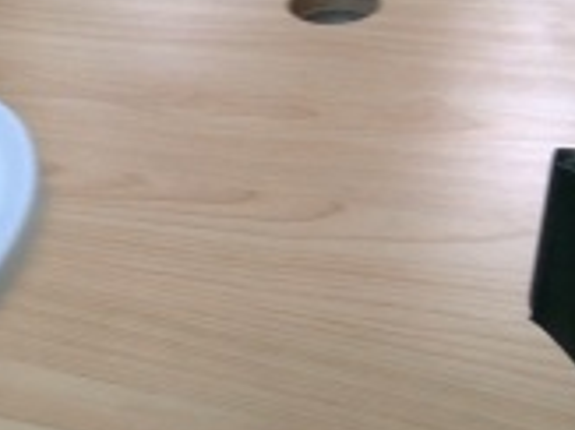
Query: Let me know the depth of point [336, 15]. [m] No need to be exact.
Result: 0.40 m
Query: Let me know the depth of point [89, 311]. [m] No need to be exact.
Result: 0.25 m
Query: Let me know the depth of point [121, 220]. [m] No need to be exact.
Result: 0.29 m
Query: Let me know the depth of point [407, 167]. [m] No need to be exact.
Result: 0.30 m
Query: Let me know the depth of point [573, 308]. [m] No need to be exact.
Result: 0.10 m
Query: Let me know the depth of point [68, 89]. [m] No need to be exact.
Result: 0.36 m
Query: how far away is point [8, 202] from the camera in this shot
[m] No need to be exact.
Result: 0.28 m
